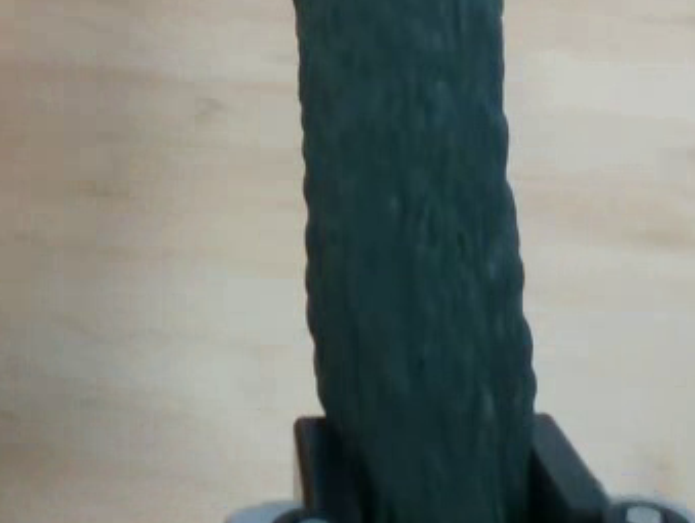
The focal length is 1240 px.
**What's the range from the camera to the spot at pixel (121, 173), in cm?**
43.0

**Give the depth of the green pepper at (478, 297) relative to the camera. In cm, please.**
Not visible

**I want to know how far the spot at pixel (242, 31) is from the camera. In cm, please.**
45.5

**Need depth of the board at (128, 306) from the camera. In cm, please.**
41.4

